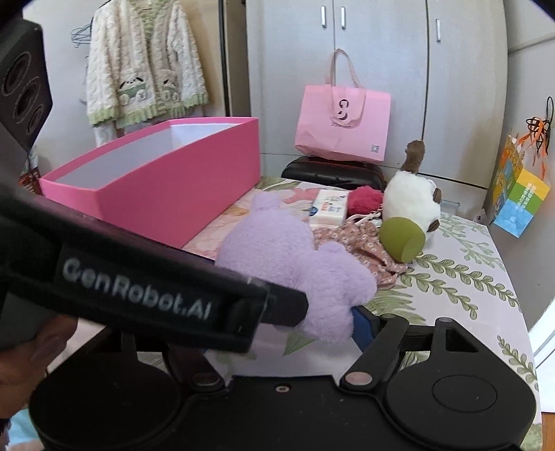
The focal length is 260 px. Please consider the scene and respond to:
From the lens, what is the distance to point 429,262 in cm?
25.8

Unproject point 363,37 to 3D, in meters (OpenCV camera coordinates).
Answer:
(0.296, -0.751, 0.670)

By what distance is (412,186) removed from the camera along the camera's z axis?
9.83 inches

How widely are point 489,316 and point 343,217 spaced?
0.201m

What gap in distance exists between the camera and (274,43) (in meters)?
0.780

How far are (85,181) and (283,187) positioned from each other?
1.050ft

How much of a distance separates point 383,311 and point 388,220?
86 mm

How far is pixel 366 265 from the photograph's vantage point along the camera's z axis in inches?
8.96

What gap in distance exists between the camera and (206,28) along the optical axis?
0.871m

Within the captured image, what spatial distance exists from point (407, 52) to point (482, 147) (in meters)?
0.465

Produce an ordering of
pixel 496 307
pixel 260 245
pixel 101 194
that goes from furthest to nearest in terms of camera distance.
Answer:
pixel 496 307 → pixel 101 194 → pixel 260 245

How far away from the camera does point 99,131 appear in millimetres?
762

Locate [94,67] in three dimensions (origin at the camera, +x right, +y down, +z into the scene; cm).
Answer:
(-69.8, -66.5, 59.2)

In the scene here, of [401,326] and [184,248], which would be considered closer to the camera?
[401,326]

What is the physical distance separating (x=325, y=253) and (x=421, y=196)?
175 millimetres

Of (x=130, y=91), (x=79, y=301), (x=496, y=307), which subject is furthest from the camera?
(x=130, y=91)

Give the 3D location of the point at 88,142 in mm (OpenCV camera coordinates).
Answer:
(-1147, -619, 1132)

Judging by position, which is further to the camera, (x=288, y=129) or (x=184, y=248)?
(x=288, y=129)

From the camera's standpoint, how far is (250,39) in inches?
31.13

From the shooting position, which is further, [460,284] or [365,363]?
[460,284]

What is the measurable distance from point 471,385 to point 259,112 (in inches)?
43.71

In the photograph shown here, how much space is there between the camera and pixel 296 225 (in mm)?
146

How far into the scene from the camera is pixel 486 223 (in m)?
0.806
